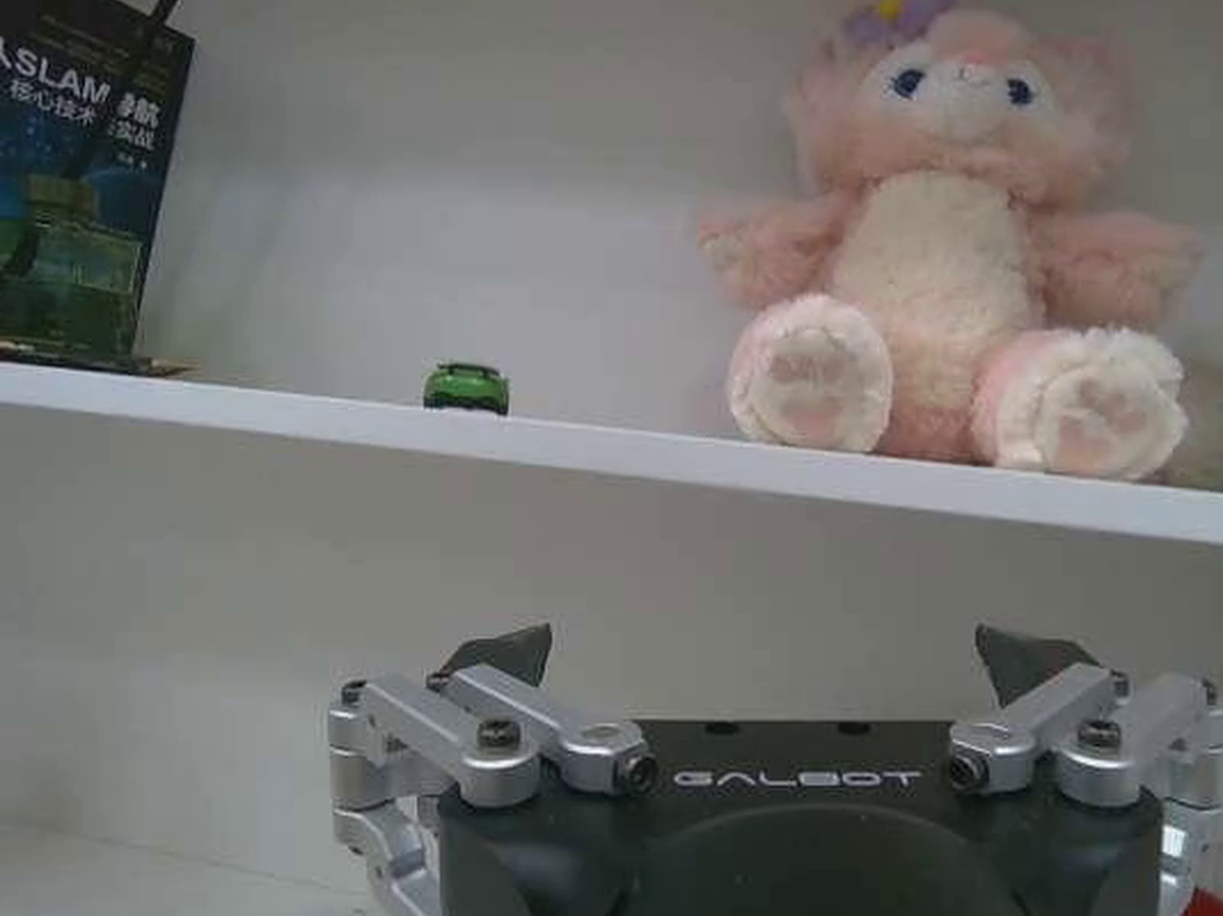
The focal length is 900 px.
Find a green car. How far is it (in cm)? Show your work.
Pixel: (470, 385)
Opposite edges: (427, 383), (507, 390)
Size in the image = √((507 - 427)² + (390 - 383)²) = 80 px
True size ≈ 3.6 cm
Distance from the camera = focal length · true size / size in the image = 900 · 3.6 / 80 = 40.5 cm
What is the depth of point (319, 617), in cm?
63.9
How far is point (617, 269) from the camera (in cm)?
60.8
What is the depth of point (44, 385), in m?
0.403
